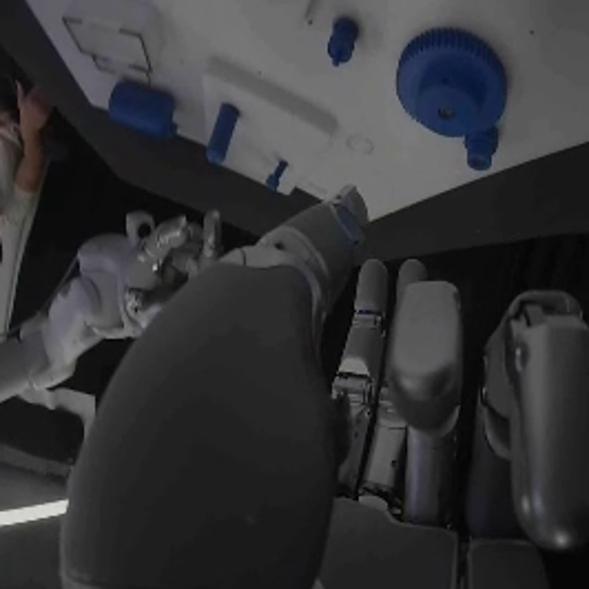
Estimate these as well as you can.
Tell me the distance between the camera and the gear at column 452, row 78. (Unit: cm) Answer in JSON.
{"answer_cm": 12.3}
Tell me the distance between the camera and point column 242, row 3. (Unit: cm) Answer in JSON.
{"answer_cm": 13.9}
Tell me the distance between the camera and point column 222, row 184. (Unit: cm) Answer in JSON.
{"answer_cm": 48.2}
Tell me the distance between the camera and point column 266, row 211. (Unit: cm) Answer in JSON.
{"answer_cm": 53.5}
Tell me the distance between the camera and point column 408, row 91. (Unit: cm) Answer in JSON.
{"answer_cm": 14.6}
Tell me the distance between the camera and point column 401, row 23. (Unit: cm) Answer in JSON.
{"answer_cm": 12.3}
